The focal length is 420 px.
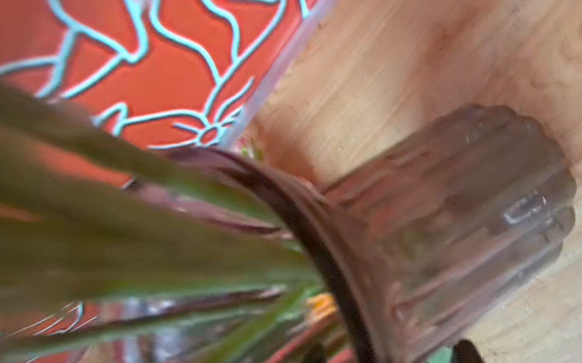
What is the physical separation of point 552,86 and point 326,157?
18.6 cm

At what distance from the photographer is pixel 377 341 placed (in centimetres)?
8.1

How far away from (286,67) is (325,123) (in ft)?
0.201

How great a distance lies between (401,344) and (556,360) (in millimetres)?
228

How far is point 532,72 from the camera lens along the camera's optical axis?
0.737ft

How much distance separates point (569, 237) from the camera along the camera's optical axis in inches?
8.97

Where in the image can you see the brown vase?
[469,208]

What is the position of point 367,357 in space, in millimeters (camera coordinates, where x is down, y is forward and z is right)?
(30, 81, 15)

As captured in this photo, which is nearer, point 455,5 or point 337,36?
point 455,5

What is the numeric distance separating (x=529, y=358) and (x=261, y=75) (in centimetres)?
30.3

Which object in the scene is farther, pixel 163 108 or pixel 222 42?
pixel 163 108

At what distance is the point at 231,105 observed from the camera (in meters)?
0.430

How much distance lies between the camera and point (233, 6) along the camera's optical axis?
0.319 metres

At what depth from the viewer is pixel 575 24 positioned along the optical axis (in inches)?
7.98

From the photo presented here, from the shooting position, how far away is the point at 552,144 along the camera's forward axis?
0.736 ft

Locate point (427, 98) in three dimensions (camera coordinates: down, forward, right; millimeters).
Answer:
(-54, 278, 96)

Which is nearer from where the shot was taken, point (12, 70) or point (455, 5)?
point (455, 5)

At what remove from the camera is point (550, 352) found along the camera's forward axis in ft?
0.817
